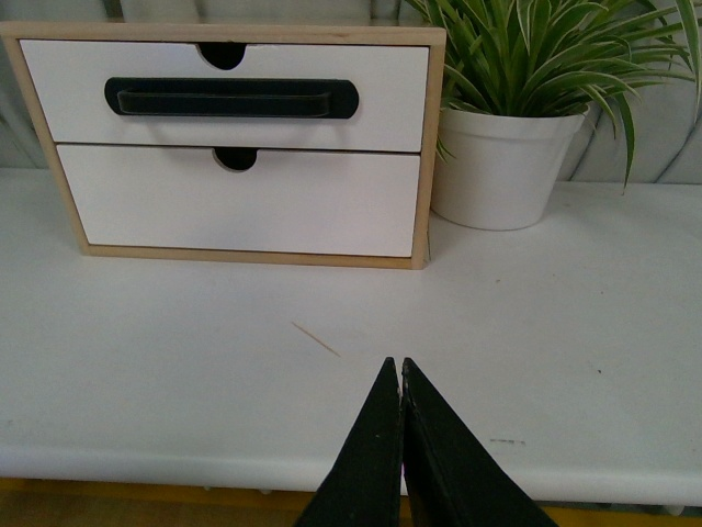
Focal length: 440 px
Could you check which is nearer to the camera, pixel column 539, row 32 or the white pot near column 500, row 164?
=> pixel column 539, row 32
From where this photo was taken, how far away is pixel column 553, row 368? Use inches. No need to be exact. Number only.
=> 13
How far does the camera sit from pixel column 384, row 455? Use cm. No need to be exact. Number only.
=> 7
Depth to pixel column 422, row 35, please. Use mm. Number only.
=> 322
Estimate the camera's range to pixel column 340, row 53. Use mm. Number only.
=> 331
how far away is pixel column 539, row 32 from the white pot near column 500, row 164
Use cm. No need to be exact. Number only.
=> 13
